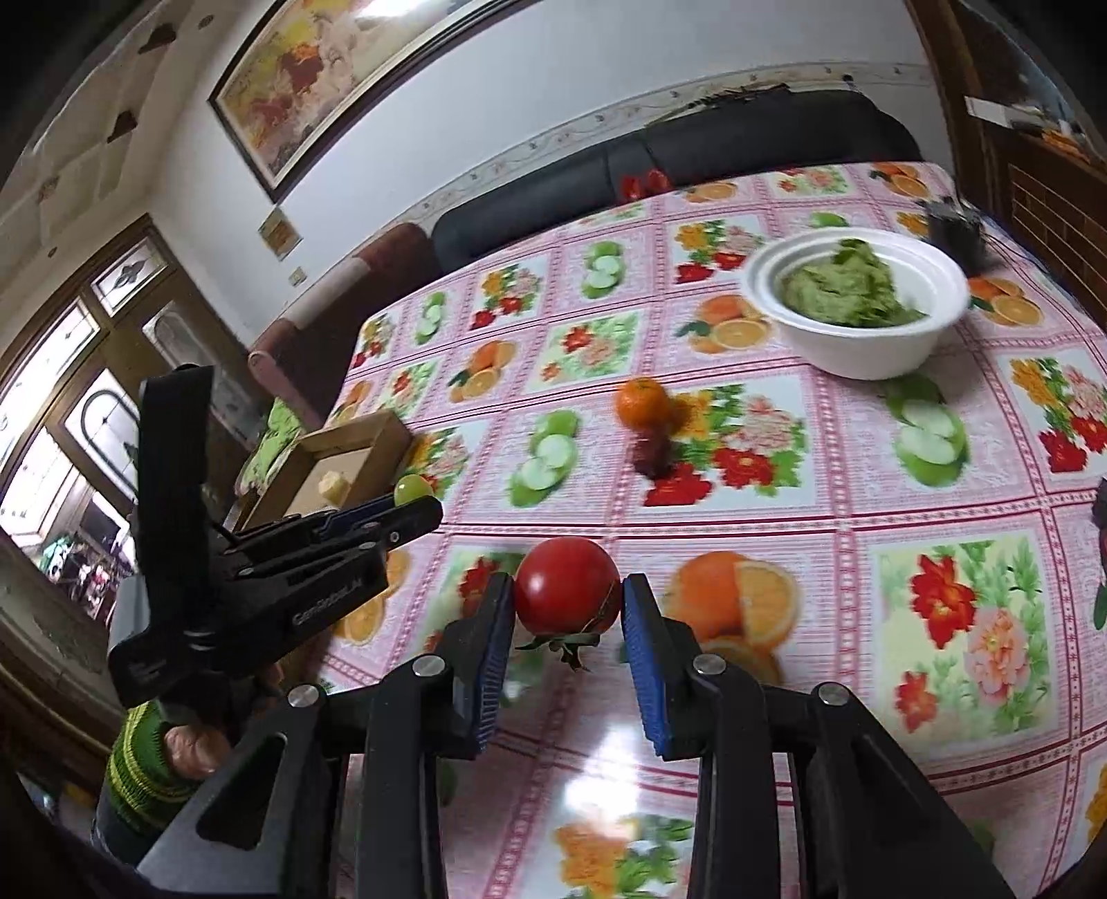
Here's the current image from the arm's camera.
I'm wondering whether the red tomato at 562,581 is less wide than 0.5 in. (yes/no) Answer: no
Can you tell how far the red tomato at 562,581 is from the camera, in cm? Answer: It's about 11.3 cm away.
